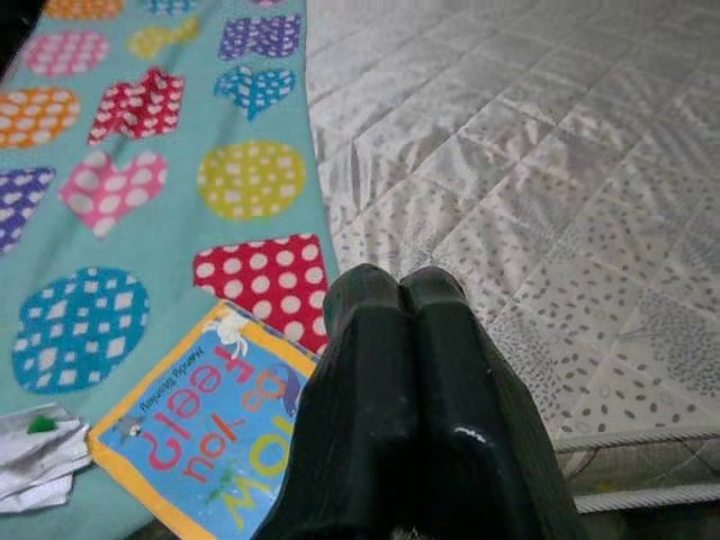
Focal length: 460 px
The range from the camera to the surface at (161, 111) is 0.628 m.
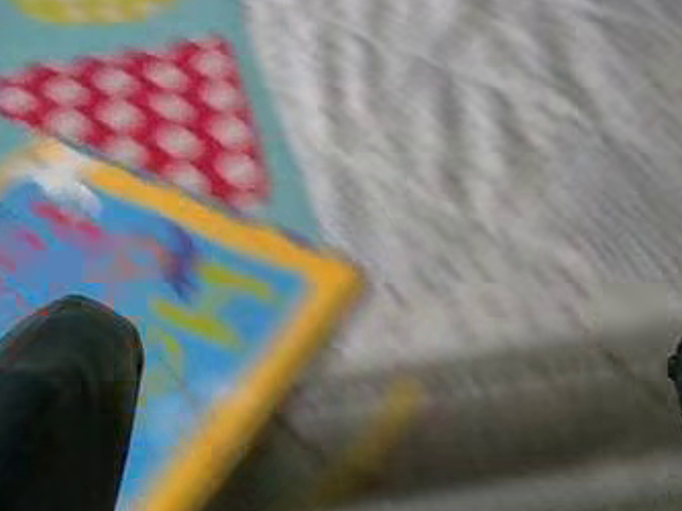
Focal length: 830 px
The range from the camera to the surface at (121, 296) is 0.349 m.
